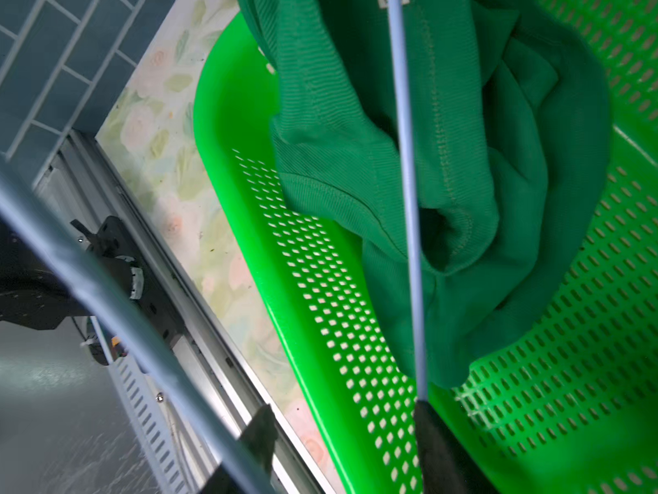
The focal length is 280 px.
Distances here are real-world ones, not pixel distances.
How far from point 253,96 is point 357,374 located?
0.669 feet

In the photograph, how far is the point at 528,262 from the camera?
0.16 m

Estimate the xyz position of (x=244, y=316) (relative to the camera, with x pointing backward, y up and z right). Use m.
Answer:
(-0.284, -0.066, -0.086)

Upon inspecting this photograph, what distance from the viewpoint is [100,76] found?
0.46 metres

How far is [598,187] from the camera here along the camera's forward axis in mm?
175

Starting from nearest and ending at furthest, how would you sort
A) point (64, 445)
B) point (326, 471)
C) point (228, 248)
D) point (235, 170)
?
point (235, 170), point (326, 471), point (228, 248), point (64, 445)

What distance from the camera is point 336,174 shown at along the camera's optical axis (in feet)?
0.56

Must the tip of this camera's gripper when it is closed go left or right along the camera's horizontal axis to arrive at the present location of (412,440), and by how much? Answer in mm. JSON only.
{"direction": "right", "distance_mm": 21}

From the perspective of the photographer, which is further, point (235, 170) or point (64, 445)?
point (64, 445)

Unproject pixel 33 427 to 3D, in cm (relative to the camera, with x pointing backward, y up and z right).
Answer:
(-38.8, -23.2, -40.9)

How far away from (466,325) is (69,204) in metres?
0.56

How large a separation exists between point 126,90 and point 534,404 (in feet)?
1.97

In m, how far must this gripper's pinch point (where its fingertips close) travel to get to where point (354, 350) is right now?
0.07

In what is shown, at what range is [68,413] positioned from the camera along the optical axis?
1.194 ft

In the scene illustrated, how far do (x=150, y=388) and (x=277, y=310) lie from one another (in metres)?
0.27

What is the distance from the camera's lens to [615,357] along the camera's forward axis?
0.16 metres

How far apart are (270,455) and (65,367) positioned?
1.543ft

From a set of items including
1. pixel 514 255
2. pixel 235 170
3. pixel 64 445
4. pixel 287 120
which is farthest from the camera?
pixel 64 445

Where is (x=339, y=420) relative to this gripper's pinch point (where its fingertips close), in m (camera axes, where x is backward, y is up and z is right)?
(-0.036, -0.024, 0.001)

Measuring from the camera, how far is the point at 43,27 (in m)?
0.40

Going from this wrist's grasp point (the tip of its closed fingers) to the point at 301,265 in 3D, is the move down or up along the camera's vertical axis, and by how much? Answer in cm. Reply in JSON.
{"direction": "up", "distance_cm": 4.2}

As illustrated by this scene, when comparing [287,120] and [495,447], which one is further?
[495,447]

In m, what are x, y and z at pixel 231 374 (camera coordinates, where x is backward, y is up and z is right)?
(-0.283, -0.122, -0.099)

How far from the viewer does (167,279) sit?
1.097 feet

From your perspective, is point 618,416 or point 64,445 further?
point 64,445

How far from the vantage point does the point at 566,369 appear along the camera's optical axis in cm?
17.1

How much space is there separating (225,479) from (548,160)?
0.754 feet
